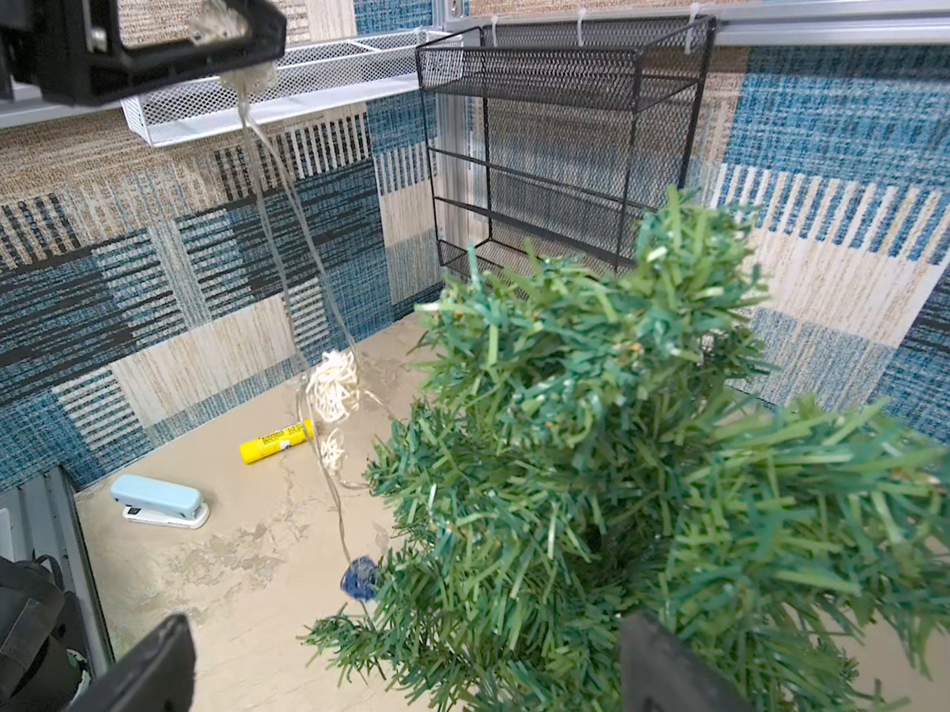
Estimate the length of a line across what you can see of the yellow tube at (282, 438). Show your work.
True span ≈ 9.6 cm
Edge pixels: (241, 455), (312, 427)
Apparent span = √((312 - 241)² + (455 - 427)²) = 76 px
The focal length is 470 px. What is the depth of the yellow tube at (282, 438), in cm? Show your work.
Depth = focal length · true span / apparent span = 470 · 9.6 / 76 = 59.4 cm
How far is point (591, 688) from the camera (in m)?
0.157
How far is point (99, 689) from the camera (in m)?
0.073
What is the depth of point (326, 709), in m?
0.383
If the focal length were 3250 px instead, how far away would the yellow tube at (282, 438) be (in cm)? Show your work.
Depth = focal length · true span / apparent span = 3250 · 9.6 / 76 = 410.5 cm
